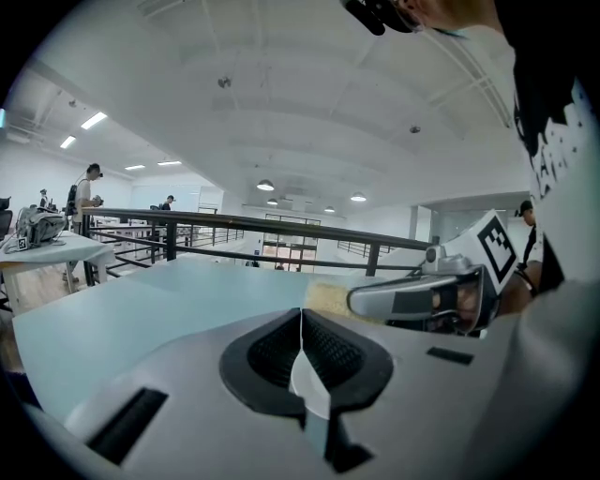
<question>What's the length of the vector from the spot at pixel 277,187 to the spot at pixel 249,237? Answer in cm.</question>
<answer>258.9 centimeters</answer>
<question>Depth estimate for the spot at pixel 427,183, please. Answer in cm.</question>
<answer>298.4 centimeters</answer>
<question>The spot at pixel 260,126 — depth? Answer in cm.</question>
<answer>293.4 centimeters</answer>
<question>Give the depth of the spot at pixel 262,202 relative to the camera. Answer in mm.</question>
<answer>6206 millimeters</answer>
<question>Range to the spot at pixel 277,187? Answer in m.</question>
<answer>5.883 meters</answer>
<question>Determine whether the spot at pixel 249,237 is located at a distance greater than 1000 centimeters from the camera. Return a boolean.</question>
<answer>false</answer>
